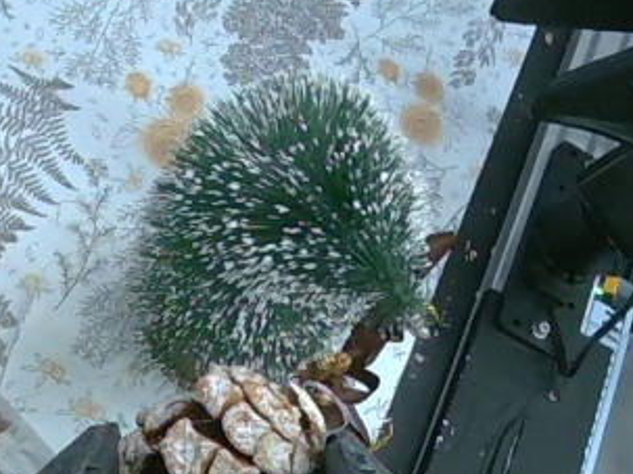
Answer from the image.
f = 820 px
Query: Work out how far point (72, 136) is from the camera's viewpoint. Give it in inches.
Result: Its depth is about 23.5 in.
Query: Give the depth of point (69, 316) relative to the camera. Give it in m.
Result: Roughly 0.541 m.
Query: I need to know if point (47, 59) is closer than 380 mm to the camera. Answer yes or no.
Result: no
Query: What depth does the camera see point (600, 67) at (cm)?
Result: About 32.2 cm.
